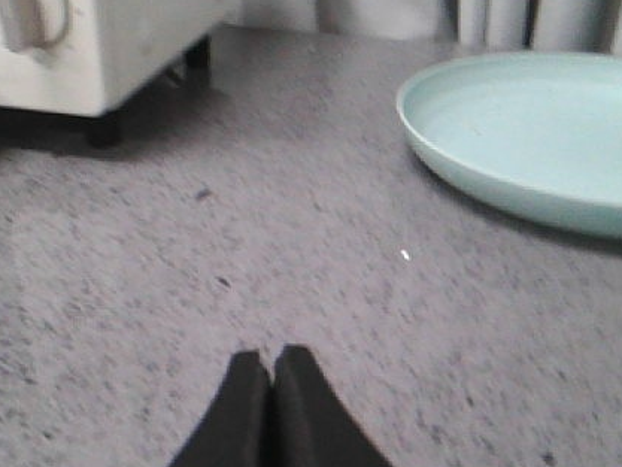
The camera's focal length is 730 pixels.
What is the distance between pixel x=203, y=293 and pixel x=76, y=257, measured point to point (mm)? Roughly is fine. 59
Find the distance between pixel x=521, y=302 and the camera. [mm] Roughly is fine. 276
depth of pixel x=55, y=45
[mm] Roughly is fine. 336
